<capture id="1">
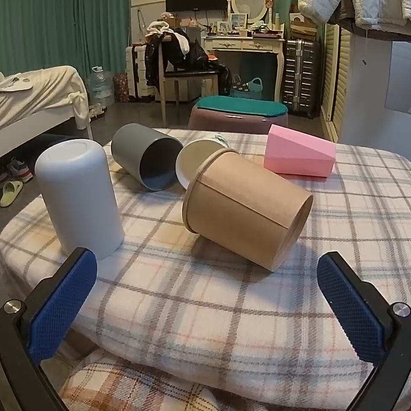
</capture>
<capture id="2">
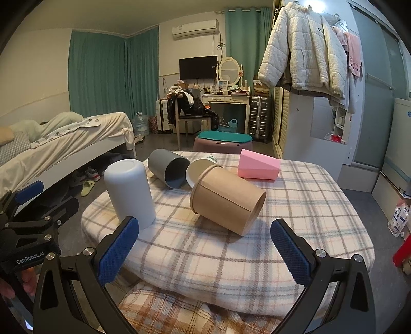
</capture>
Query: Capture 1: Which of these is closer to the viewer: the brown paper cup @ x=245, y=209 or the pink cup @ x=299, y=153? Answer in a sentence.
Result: It looks like the brown paper cup is nearer.
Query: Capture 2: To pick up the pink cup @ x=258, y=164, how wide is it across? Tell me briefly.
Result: 6.0 cm or so.
